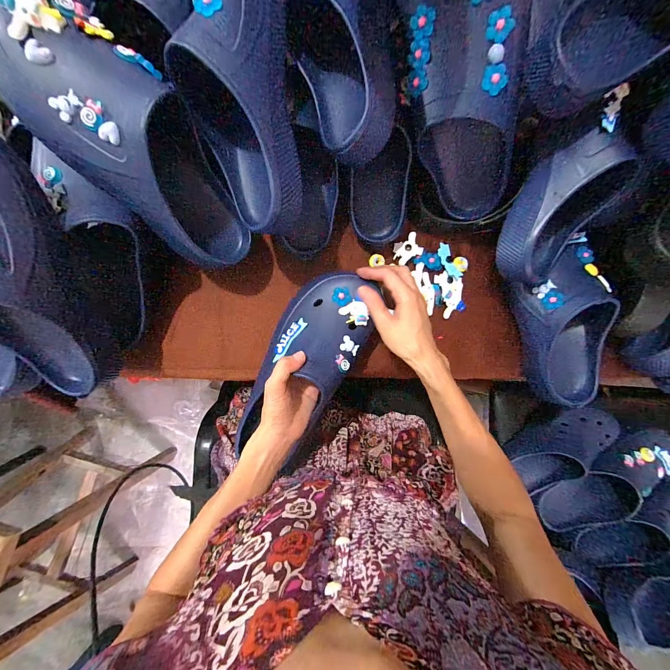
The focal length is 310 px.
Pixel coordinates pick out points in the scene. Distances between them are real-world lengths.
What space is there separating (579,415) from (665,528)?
25.5 cm

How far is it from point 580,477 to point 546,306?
0.392m

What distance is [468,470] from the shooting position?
1.236 feet

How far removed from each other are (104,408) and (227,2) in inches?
48.72

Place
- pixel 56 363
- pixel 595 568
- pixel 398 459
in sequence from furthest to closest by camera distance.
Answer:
pixel 595 568, pixel 398 459, pixel 56 363

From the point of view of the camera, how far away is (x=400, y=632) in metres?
0.196

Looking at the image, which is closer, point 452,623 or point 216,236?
point 452,623

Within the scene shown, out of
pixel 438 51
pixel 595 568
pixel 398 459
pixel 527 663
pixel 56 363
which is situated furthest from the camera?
pixel 595 568

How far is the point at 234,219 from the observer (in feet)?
1.314

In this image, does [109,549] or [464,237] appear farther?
[109,549]

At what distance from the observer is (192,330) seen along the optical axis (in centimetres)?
45.5

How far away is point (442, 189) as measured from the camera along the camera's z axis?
0.436 m

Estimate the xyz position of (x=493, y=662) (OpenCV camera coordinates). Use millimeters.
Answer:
(95, 196, 183)

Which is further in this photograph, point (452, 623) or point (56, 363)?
point (56, 363)

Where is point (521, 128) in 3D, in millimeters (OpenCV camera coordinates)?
(219, -243, 360)

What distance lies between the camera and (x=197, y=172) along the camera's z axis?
0.354 m

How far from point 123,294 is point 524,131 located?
0.521 meters

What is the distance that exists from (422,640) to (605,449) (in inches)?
24.48

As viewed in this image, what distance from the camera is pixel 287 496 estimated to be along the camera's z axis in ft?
1.048

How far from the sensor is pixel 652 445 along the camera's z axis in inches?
23.49

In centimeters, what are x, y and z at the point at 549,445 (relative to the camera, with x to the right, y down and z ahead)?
(43.2, 22.2, 61.4)

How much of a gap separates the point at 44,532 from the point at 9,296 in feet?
2.221

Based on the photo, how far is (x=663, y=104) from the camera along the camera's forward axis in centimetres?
30.8
